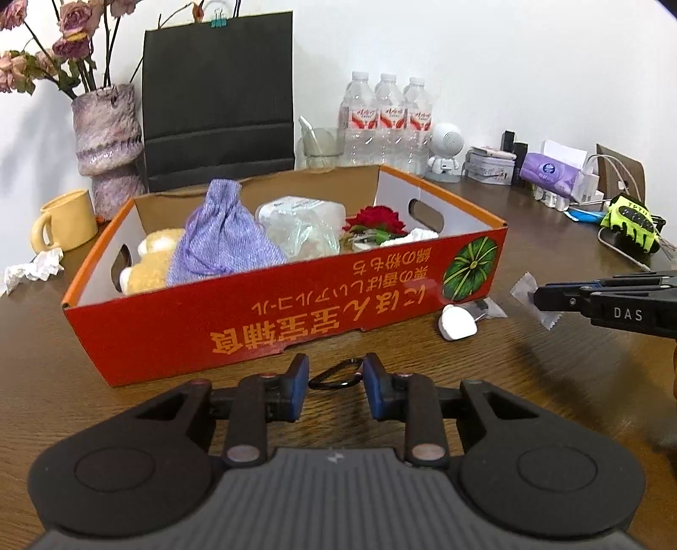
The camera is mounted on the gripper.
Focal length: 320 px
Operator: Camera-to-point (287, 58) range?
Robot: 405 millimeters, roughly.
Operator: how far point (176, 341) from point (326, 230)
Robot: Best guess: 159 millimeters.
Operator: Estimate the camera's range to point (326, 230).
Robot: About 276 millimeters.
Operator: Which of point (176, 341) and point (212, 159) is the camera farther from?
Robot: Point (212, 159), I'd say.
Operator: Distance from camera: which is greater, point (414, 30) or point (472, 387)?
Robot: Point (414, 30) sits farther back.
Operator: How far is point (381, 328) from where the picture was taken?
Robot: Somewhere near 237 millimeters.
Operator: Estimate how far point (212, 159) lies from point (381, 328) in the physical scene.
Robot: 404 millimeters
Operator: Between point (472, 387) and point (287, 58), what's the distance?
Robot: roughly 517 millimeters
